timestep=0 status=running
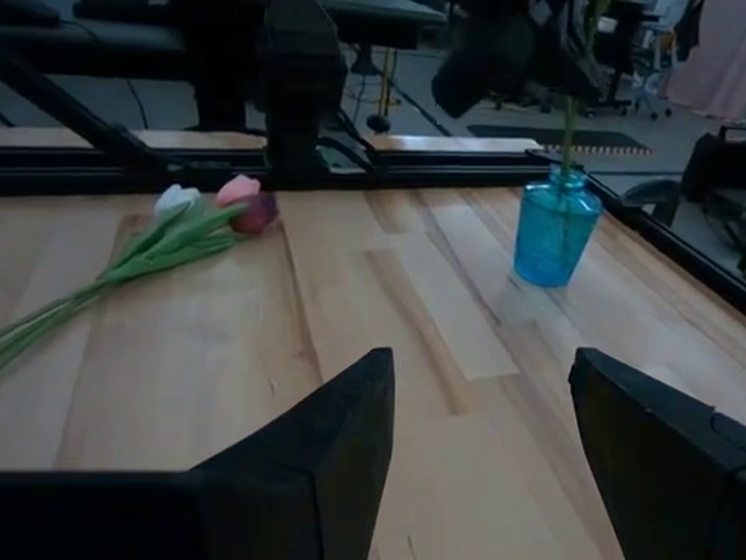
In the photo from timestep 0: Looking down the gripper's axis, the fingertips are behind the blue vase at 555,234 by 32.2 centimeters.
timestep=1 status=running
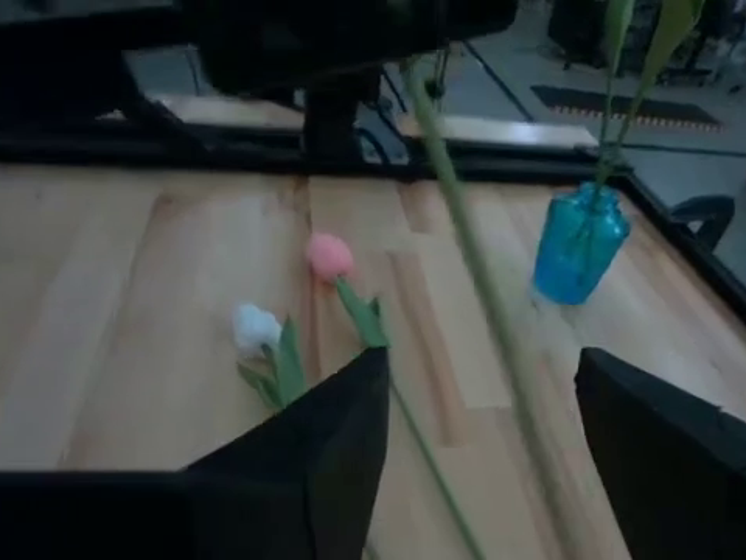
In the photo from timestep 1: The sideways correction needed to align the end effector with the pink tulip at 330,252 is 10.1 centimeters to the left.
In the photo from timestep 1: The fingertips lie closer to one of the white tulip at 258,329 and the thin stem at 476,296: the white tulip.
